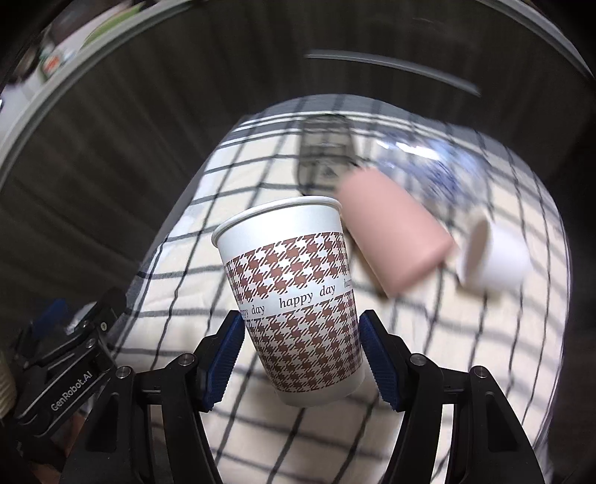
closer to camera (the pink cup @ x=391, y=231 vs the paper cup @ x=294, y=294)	the paper cup
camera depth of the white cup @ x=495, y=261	13.8 centimeters
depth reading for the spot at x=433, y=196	19.9 centimeters
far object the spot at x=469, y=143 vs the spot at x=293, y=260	the spot at x=469, y=143
